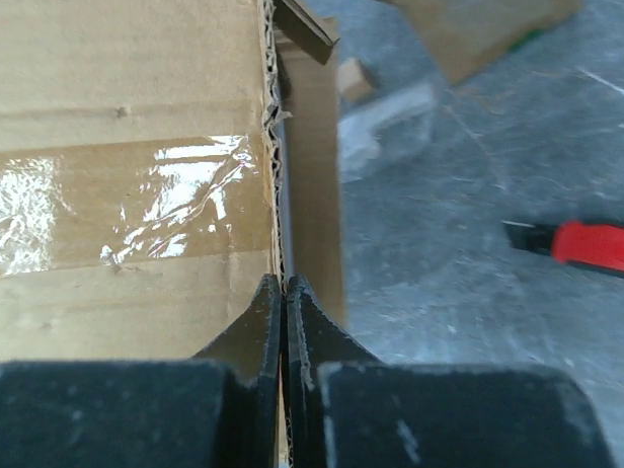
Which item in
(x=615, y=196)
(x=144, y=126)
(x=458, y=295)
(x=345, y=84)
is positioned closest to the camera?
(x=144, y=126)

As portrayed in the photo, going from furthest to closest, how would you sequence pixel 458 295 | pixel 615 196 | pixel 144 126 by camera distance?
pixel 458 295, pixel 615 196, pixel 144 126

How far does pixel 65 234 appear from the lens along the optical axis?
0.577ft

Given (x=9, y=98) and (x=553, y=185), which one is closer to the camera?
(x=9, y=98)

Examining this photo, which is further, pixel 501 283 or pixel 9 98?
pixel 501 283

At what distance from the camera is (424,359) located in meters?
0.326

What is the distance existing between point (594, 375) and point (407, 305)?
12.3 cm

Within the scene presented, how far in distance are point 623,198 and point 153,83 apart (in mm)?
277

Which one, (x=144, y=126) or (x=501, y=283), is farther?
(x=501, y=283)

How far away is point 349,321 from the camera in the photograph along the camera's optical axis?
14.30 inches

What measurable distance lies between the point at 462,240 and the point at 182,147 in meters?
0.224

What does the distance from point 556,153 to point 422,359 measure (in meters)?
0.170

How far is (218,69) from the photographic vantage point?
17.0cm

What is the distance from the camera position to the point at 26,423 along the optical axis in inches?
1.22

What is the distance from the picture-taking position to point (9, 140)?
0.176m

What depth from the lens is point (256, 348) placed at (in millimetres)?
84

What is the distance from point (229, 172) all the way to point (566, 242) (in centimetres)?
21.6

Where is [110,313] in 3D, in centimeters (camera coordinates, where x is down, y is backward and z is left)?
(3.2, -17.2, 8.1)

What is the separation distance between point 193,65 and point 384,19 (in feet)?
0.901

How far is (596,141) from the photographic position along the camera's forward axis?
0.288m

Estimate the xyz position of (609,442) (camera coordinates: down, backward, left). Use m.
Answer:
(0.121, -0.262, -0.173)

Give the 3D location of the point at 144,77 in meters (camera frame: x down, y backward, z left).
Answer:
(-0.062, -0.170, 0.066)

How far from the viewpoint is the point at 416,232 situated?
344mm
